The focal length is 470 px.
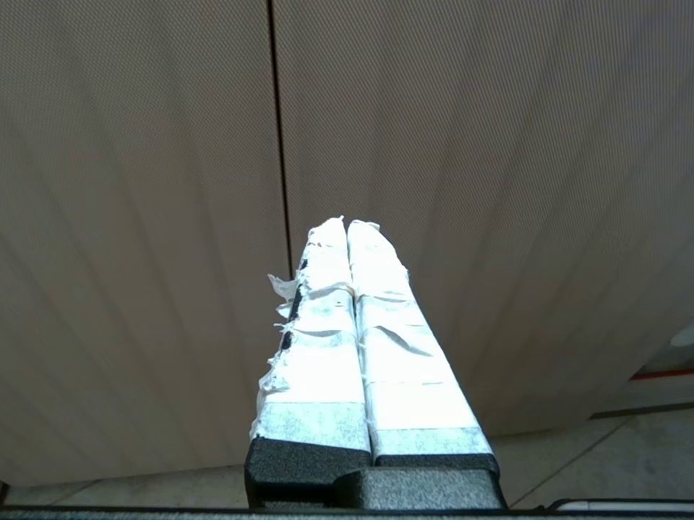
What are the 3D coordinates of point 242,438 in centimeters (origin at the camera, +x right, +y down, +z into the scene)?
(-13.8, 23.4, 60.3)

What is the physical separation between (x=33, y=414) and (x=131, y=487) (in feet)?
0.93

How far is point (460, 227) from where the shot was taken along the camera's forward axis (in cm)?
35.7

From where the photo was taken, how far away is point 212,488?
2.274 ft

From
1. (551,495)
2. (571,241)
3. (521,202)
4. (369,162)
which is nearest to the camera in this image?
(369,162)

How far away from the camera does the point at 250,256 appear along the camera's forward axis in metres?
0.34

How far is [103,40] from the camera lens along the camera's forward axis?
214mm

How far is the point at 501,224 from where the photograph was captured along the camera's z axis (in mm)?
363

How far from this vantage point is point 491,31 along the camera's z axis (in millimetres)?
247

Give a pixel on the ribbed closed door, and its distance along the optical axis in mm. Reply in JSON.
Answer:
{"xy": [59, 216], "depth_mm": 284}

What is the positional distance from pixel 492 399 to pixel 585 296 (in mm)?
219

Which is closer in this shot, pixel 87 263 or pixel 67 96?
pixel 67 96

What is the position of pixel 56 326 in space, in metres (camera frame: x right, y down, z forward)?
(-0.238, 0.055, 0.365)

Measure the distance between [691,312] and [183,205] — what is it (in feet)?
1.72

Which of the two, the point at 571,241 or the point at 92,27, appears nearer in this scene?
the point at 92,27

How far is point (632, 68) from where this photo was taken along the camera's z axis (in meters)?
0.28

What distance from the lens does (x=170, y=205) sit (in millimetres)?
293

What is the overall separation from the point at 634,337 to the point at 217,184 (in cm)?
49.3
